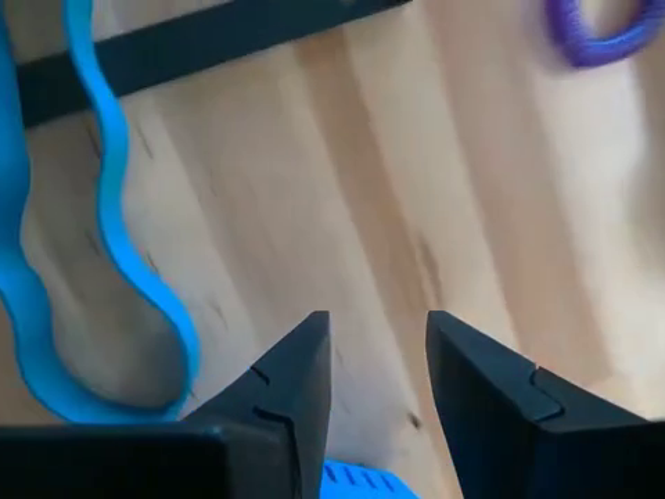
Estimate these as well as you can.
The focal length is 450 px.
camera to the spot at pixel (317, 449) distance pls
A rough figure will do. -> roughly 81 millimeters
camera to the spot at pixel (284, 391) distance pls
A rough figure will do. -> roughly 66 millimeters
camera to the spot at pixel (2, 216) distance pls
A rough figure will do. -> roughly 124 millimeters
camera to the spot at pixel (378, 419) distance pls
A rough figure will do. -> roughly 164 millimeters
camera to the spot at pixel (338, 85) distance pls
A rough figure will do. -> roughly 141 millimeters
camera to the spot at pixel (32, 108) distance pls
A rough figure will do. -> roughly 125 millimeters
